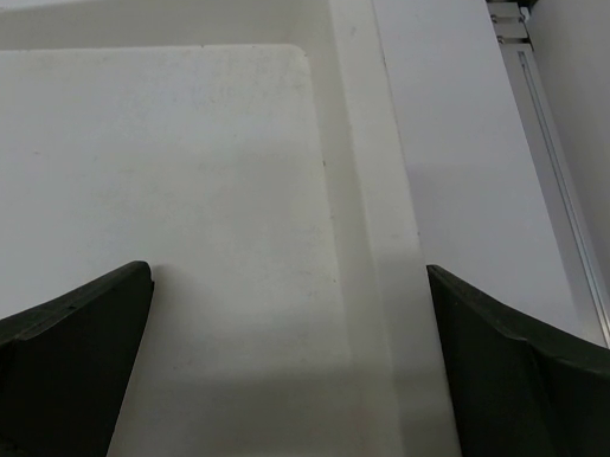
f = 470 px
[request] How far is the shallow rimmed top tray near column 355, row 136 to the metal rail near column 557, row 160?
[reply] It comes to 44.3 centimeters.
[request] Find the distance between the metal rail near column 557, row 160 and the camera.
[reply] Depth: 49.3 centimeters.
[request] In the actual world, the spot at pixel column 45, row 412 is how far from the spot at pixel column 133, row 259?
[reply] Straight line: 6.3 centimeters.
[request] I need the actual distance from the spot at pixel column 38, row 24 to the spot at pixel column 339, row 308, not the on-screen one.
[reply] roughly 13.8 centimeters
